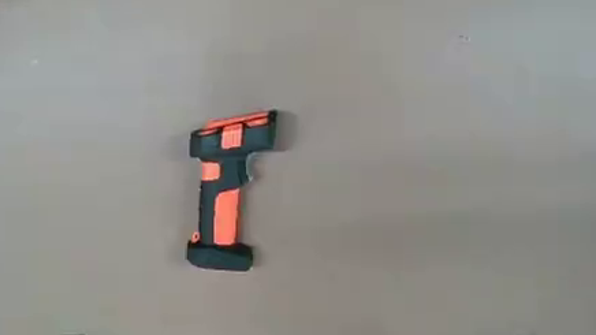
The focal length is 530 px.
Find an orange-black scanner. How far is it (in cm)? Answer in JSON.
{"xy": [226, 189], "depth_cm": 62.0}
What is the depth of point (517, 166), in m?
0.65
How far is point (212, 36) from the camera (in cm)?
63.1
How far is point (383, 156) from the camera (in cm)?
64.9
